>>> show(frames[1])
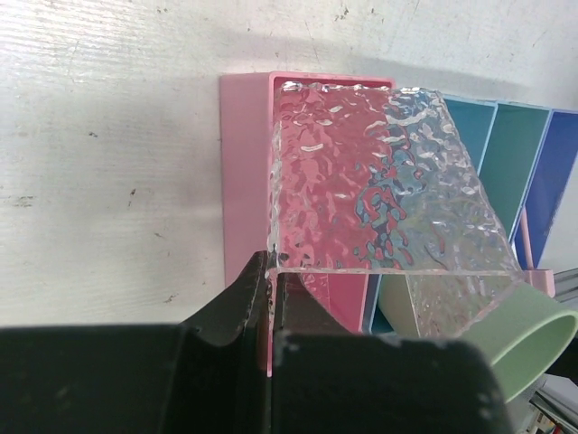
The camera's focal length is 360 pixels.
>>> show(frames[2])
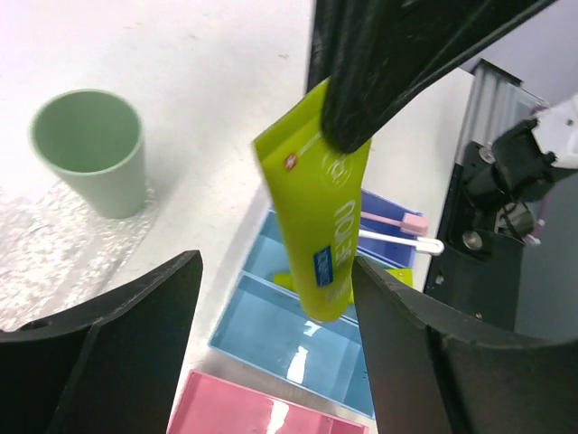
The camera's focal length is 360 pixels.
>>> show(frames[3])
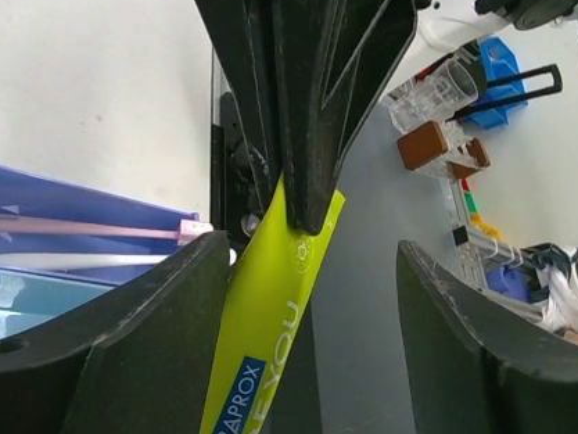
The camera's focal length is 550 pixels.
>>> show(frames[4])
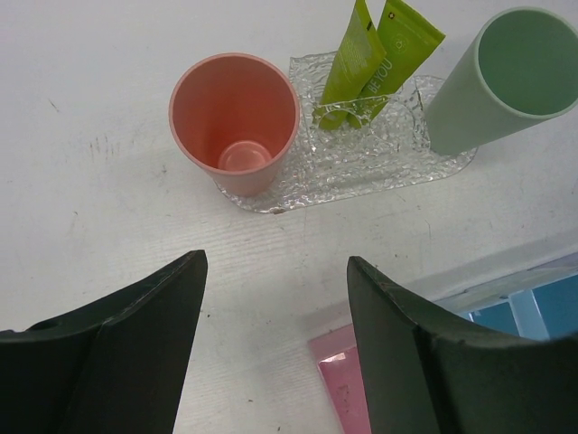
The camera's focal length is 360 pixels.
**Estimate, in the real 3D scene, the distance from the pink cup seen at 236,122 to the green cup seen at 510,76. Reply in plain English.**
approx 252 millimeters

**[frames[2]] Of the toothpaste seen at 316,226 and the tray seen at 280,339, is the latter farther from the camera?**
yes

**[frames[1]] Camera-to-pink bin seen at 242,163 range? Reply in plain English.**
Close to 197 millimeters.

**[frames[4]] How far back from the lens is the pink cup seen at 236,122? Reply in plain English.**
About 331 millimeters.

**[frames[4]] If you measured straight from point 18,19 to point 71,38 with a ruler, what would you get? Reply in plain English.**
That's roughly 58 millimeters.

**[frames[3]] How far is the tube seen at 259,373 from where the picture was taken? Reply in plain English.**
151 millimeters from the camera.

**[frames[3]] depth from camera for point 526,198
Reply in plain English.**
2415 millimeters.

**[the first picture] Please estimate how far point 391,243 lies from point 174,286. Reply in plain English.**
I get 172 millimeters.

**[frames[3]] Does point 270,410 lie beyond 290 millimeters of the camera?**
yes

